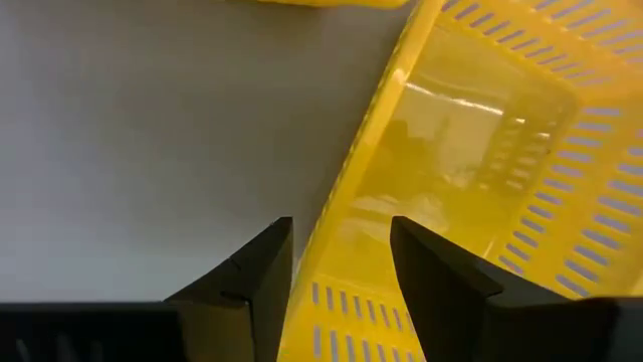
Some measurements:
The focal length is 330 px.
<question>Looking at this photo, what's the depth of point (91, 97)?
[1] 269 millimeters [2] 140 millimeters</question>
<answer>2</answer>
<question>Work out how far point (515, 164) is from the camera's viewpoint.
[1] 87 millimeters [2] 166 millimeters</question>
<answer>2</answer>
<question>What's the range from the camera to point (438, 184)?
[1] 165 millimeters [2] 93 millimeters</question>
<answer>1</answer>
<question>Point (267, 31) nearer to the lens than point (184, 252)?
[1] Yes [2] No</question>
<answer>1</answer>
